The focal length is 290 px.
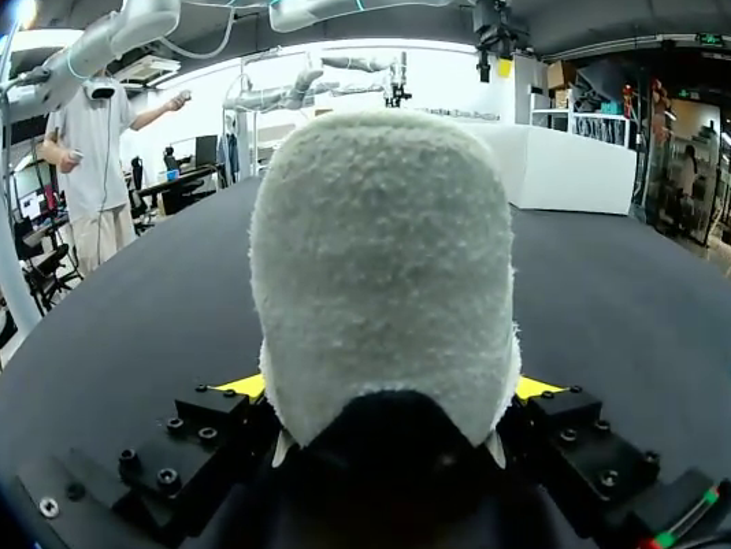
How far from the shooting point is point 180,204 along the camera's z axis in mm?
3381

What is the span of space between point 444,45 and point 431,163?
516.5 centimetres

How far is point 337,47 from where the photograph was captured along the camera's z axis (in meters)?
3.566

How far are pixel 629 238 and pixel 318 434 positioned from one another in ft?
1.603

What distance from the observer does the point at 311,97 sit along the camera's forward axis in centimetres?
179.4

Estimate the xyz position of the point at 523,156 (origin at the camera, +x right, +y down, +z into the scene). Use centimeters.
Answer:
(24.6, -18.7, 37.6)

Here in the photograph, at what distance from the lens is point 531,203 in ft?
1.339

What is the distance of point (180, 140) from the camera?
4015 mm

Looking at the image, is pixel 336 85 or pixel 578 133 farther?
pixel 578 133

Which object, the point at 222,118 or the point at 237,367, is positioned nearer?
the point at 237,367

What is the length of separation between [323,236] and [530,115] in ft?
17.530

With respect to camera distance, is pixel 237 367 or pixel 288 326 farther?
pixel 237 367

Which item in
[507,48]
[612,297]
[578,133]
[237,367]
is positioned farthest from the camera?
[578,133]

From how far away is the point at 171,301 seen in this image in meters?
0.213

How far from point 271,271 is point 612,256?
36.7cm

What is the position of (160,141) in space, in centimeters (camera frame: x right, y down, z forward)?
(-388.0, -241.1, 392.5)

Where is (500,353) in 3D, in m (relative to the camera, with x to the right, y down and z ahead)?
(0.032, 0.019, 0.062)

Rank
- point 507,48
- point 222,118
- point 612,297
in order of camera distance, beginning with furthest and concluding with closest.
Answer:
1. point 222,118
2. point 507,48
3. point 612,297

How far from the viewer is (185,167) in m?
4.094

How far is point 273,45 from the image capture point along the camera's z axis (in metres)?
3.491

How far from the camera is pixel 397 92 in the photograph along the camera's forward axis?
144.0 cm

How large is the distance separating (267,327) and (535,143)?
46.3 centimetres

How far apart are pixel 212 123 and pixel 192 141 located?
510 millimetres
